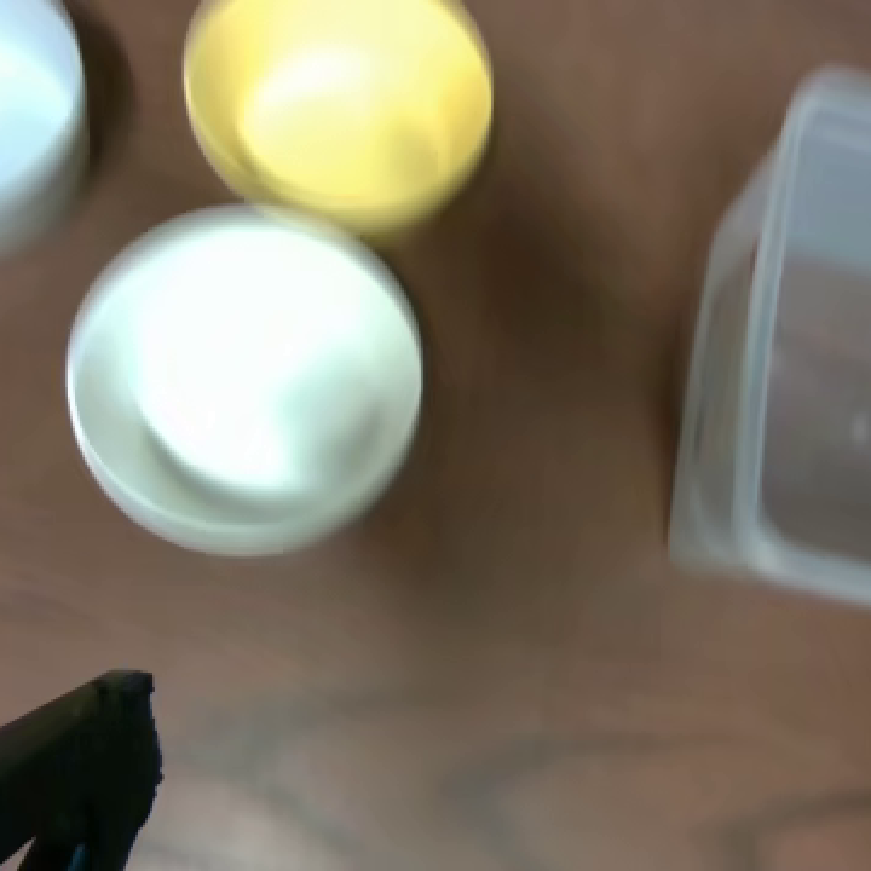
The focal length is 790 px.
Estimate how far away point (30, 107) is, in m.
0.327
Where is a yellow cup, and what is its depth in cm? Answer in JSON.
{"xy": [339, 85], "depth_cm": 35.6}
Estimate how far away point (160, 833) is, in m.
0.282
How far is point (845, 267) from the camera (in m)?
0.376
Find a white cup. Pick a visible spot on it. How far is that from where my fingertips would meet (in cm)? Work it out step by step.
Where the fingertips would meet: pixel (512, 715), depth ≈ 9.5 cm
White cup: pixel (243, 378), depth ≈ 31.8 cm
Ahead = object depth − fingertip depth = 31.8 − 9.5 = 22.3 cm
Right of the fingertips ≈ -11.2 cm
Down from the fingertips ≈ -5.7 cm
Straight-line distance = √(ahead² + right² + down²) = √(22.3² + (-11.2)² + (-5.7)²) = 25.6 cm
